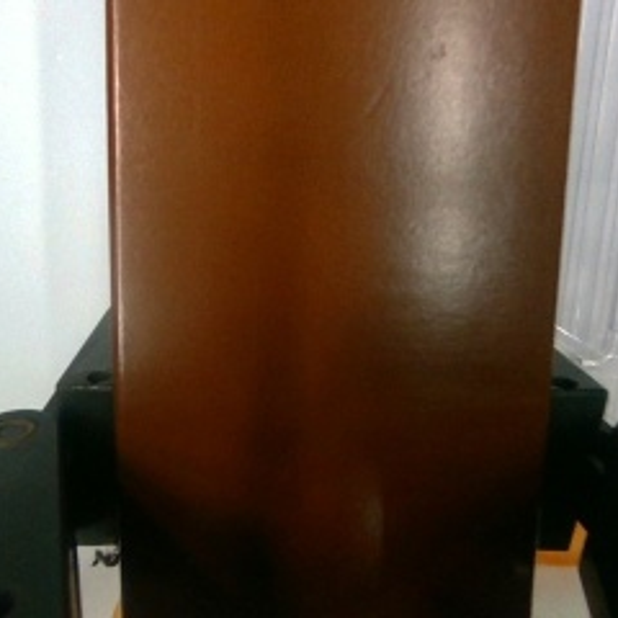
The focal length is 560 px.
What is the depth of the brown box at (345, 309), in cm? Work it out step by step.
Actual size ≈ 5.3 cm
Edges: (119, 309), (554, 309)
Size in pixels = 554 - 119 = 435 px
Distance = focal length * actual size / size in pixels = 560 * 5.3 / 435 = 6.8 cm
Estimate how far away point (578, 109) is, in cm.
18.5
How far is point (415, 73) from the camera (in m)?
0.062
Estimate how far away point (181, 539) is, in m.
0.075
